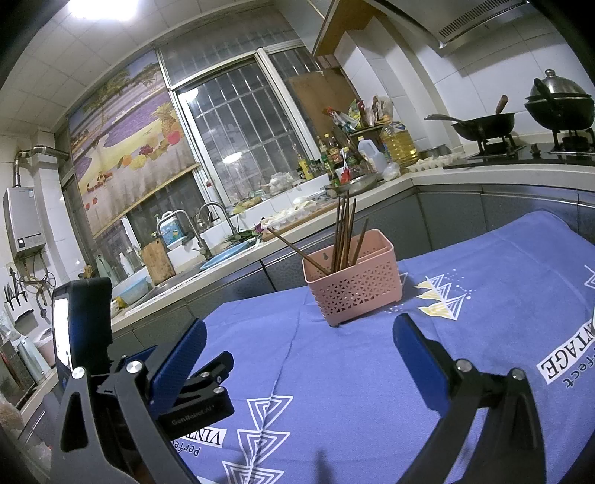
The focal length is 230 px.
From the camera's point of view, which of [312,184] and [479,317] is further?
[312,184]

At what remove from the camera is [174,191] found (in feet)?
4.45

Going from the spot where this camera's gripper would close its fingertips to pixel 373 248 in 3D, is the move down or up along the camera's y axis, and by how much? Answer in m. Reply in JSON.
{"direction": "up", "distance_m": 0.051}

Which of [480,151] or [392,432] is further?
[480,151]

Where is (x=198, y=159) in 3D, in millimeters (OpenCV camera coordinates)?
(-680, -643, 1335)

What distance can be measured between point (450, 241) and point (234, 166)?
1411mm

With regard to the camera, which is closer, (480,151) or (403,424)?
(403,424)

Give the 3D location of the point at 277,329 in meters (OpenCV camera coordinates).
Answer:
(-0.050, 0.164, 0.491)

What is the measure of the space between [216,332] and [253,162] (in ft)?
4.22

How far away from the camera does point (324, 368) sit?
32.9 centimetres

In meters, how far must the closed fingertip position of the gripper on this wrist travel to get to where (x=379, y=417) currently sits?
0.20

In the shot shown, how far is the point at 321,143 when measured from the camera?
140.2cm

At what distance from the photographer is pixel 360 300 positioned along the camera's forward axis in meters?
0.40

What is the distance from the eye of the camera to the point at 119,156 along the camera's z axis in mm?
1170

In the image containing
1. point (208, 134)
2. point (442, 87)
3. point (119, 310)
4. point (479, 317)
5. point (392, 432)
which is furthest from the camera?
point (208, 134)

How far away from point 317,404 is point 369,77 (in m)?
1.60

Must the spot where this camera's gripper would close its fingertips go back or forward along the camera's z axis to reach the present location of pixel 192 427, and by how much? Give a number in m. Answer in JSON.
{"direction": "back", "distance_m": 0.031}

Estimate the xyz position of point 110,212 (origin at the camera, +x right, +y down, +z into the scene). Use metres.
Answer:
(-1.396, -0.318, 1.238)

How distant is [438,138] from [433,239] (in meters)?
0.64

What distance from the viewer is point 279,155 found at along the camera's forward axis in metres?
1.55

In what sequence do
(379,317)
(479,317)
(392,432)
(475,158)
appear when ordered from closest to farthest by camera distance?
1. (392,432)
2. (479,317)
3. (379,317)
4. (475,158)

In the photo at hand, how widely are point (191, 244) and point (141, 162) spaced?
724 millimetres

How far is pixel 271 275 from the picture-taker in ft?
2.98

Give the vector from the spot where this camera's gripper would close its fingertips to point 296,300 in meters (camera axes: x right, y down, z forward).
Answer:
(-0.010, 0.080, 0.456)

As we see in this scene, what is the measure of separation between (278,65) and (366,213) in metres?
1.44

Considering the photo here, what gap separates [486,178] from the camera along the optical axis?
50.4 cm

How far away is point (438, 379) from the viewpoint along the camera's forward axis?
0.224 feet
